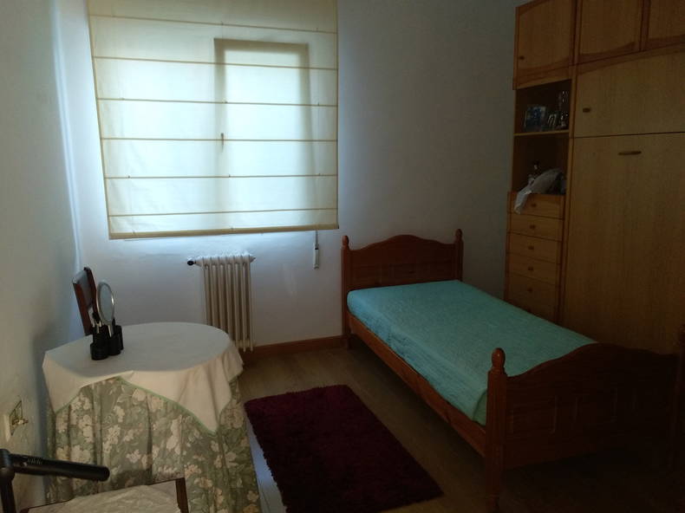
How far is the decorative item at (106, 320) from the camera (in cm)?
182.9
